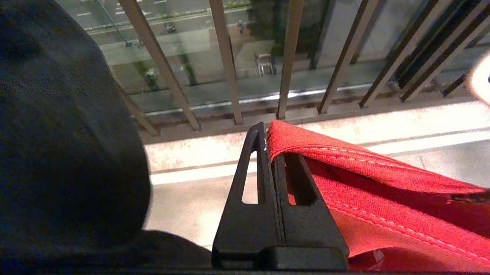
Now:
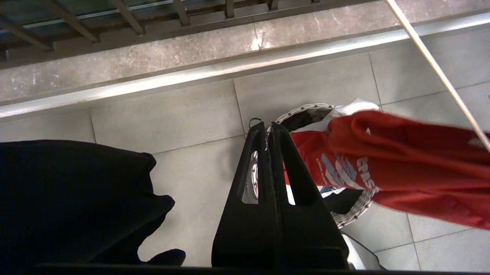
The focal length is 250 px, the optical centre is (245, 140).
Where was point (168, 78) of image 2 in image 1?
[213, 170]
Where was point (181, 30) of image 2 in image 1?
[234, 128]
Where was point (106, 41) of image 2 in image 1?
[164, 134]
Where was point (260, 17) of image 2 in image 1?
[309, 119]
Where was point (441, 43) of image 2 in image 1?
out of view
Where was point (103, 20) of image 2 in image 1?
[166, 117]
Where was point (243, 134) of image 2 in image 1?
hidden
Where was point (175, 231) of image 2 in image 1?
out of view
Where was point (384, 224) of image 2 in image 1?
out of view
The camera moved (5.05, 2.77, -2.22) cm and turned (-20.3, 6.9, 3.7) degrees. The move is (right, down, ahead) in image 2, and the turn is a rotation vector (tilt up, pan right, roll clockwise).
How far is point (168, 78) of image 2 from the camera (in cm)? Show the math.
Match in image 1: (213, 170)
Lens distortion: small
With the camera's turn undone = (213, 170) rotated by (20.3, -6.9, -3.7) degrees = (180, 83)
Shift in x = 180 - 168 = 12 px
Pixels from centre = 180 - 245 = -65 px
Depth = (focal length × move right - pixels from centre × move ahead) / shift = (250 × 5.05 - (-65) × (-2.22)) / 12 = (1262.5 - 144.3) / 12 = 1118.2 / 12 = 93.2 cm
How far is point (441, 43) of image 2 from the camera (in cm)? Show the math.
Match in image 1: out of view, so can't triangulate
Depth ≈ 110.4 cm
